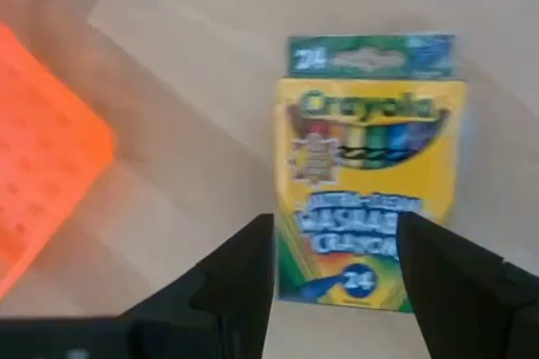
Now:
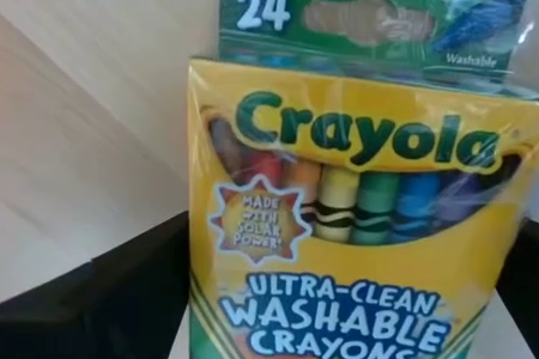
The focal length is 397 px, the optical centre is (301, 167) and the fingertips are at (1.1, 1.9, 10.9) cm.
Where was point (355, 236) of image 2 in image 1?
[366, 164]
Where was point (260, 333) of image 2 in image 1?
[318, 236]
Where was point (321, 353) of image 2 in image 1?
[356, 249]
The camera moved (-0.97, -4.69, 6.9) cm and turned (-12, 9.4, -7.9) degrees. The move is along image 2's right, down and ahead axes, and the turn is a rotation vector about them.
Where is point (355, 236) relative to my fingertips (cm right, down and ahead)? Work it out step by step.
Match in image 1: (366, 164)
Lens distortion: small
Without the rotation = (366, 164) rotated by (12, -9.4, 7.9) degrees = (307, 85)
Disparity in y = 85 - 236 = -151 px
Pixels from centre = 85 - 167 = -82 px
Depth = (focal length * move down - pixels from centre * move ahead) / disparity = (397 * (-4.69) - (-82) * 6.9) / (-151) = (-1861.93 - (-565.8)) / (-151) = -1296.13 / (-151) = 8.6 cm
Right of the camera = (x - centre x) * depth / focal length = (355 - 301) * 8.6 / 397 = 1.2 cm
Down from the camera = (y - centre y) * depth / focal length = (236 - 167) * 8.6 / 397 = 1.5 cm
Offset = (right, down, depth) - fingertips = (1.2, 1.5, 8.6) - (1.1, 1.9, 10.9) = (0.1, -0.4, -2.3) cm
Would closing now pinch that exact spot? maybe
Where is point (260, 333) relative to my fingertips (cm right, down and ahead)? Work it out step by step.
Match in image 1: (318, 236)
Lens distortion: small
Without the rotation = (318, 236) rotated by (12, -9.4, 7.9) degrees = (249, 150)
Disparity in y = 150 - 333 = -183 px
Pixels from centre = 150 - 167 = -17 px
Depth = (focal length * move down - pixels from centre * move ahead) / disparity = (397 * (-4.69) - (-17) * 6.9) / (-183) = (-1861.93 - (-117.3)) / (-183) = -1744.63 / (-183) = 9.5 cm
Right of the camera = (x - centre x) * depth / focal length = (260 - 301) * 9.5 / 397 = -1.0 cm
Down from the camera = (y - centre y) * depth / focal length = (333 - 167) * 9.5 / 397 = 4.0 cm
Offset = (right, down, depth) - fingertips = (-1.0, 4.0, 9.5) - (1.1, 1.9, 10.9) = (-2.1, 2.1, -1.4) cm
Would closing now pinch that exact spot? maybe
